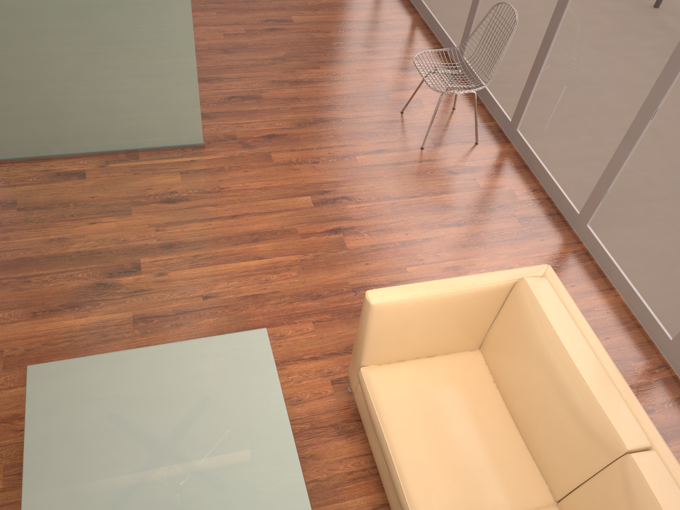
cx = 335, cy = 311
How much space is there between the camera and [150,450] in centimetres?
210

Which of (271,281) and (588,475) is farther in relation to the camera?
(271,281)

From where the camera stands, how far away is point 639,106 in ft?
10.6

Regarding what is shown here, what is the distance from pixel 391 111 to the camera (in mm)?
4549

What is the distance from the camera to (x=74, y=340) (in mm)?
2996

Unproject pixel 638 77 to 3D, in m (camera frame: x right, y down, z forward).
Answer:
(1.65, -1.28, 3.20)

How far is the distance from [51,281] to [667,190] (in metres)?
3.36

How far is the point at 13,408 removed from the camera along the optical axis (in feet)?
8.97

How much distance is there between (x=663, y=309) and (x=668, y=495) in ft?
5.51

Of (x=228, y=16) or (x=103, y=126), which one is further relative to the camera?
(x=228, y=16)

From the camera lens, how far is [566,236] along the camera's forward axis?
152 inches

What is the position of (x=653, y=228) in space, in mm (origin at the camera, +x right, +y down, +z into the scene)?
(1765, -466, 3259)

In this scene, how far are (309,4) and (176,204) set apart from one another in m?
2.94

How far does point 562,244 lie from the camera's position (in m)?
3.82

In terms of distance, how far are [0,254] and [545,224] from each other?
3.36m

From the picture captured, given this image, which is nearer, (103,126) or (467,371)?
(467,371)

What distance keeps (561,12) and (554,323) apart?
2450mm

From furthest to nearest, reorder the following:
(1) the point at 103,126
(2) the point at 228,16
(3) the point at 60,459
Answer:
1. (2) the point at 228,16
2. (1) the point at 103,126
3. (3) the point at 60,459

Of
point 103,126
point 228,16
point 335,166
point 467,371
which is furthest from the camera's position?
point 228,16

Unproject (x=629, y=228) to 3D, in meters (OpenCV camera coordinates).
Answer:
(1.72, -0.49, 3.43)

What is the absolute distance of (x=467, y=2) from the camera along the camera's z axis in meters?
4.75

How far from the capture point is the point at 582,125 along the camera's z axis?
3.68m

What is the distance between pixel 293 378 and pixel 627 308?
82.0 inches
